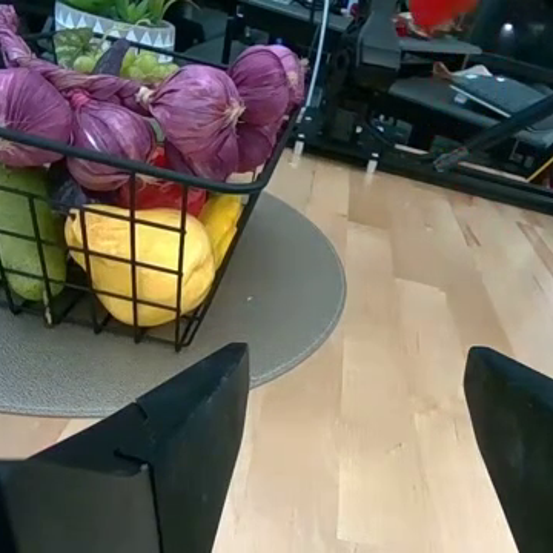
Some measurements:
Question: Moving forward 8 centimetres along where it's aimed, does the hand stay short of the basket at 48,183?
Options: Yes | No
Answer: Yes

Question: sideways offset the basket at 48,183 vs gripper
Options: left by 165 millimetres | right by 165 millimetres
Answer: left by 165 millimetres

